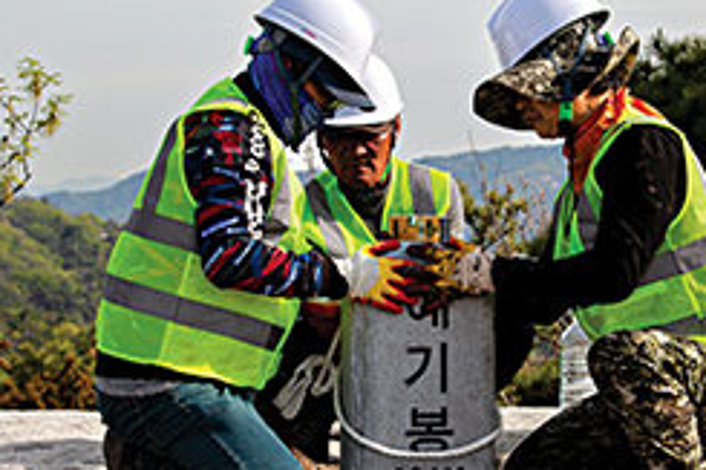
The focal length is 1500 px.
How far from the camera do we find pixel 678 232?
4480mm

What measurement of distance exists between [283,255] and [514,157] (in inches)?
284

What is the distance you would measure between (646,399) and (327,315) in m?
1.33

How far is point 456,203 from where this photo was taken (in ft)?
19.4

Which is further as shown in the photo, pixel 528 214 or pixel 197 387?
pixel 528 214

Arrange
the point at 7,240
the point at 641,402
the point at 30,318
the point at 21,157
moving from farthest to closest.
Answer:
the point at 7,240
the point at 30,318
the point at 21,157
the point at 641,402

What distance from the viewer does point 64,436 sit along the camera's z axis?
6507mm

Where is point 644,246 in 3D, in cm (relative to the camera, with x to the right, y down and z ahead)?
(85, 3, 433)

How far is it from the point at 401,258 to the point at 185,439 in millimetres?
832

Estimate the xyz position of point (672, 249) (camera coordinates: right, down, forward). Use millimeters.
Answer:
(966, 44, 4494)

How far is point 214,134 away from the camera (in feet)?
14.4

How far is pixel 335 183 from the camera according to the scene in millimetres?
5779

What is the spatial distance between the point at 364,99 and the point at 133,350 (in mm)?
1045

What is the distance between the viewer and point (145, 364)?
4553 millimetres

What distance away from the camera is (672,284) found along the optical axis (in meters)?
4.52

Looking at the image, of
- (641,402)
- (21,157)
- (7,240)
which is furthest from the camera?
(7,240)

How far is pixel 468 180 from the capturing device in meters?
11.6

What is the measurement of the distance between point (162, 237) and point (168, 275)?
11cm

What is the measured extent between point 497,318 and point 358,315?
0.49 metres

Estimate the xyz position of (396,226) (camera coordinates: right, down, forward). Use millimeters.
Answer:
(133, -27, 4593)

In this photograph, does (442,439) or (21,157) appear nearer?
(442,439)

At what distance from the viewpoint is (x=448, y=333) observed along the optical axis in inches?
178

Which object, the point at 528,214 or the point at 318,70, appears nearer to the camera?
the point at 318,70
